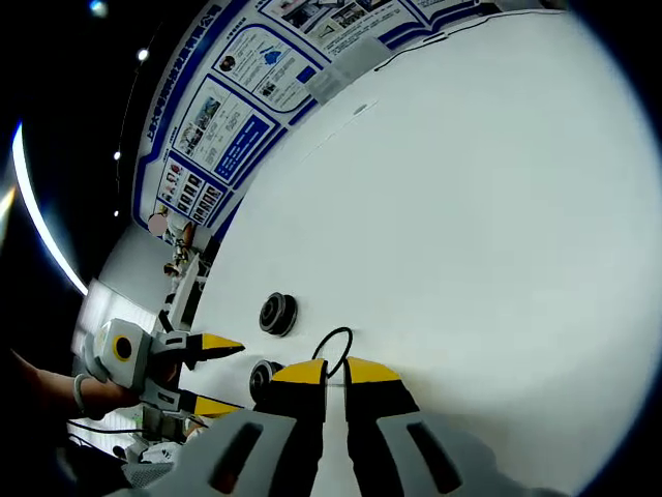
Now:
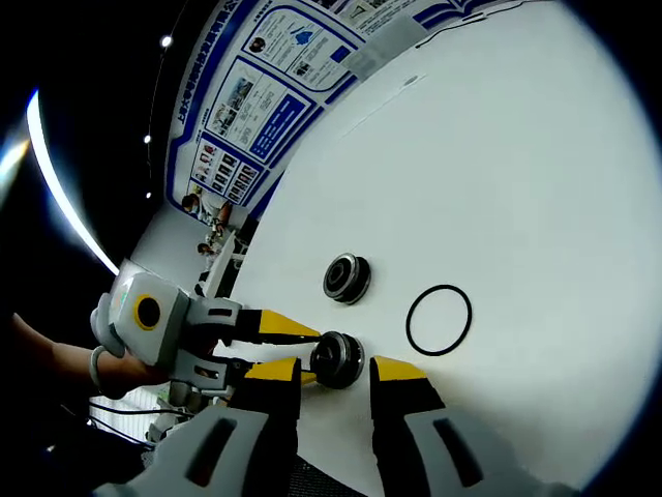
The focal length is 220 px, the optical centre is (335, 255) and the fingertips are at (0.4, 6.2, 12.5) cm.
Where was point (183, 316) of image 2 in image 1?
[148, 349]
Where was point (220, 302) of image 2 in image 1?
[174, 334]
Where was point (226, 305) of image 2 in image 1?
[178, 335]
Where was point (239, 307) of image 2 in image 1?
[187, 335]
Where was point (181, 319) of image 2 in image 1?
[146, 352]
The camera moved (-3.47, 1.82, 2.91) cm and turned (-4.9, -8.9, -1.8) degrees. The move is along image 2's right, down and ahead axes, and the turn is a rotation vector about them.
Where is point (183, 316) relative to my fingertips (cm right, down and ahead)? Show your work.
In image 1: (148, 349)
Lens distortion: too large to triangulate
Depth by eye ≈ 15.7 cm
Right of the camera ≈ -13.5 cm
Down from the camera ≈ 5.4 cm
From the fingertips = (right, down, depth) − fingertips = (-13.5, 5.4, 15.7) − (0.4, 6.2, 12.5) = (-13.9, -0.8, 3.2) cm
Between the fingers? no
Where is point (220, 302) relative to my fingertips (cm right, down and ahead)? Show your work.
In image 1: (174, 334)
Lens distortion: too large to triangulate
Depth by eye ≈ 17.0 cm
Right of the camera ≈ -10.0 cm
Down from the camera ≈ 4.1 cm
From the fingertips = (right, down, depth) − fingertips = (-10.0, 4.1, 17.0) − (0.4, 6.2, 12.5) = (-10.4, -2.1, 4.5) cm
Between the fingers? no
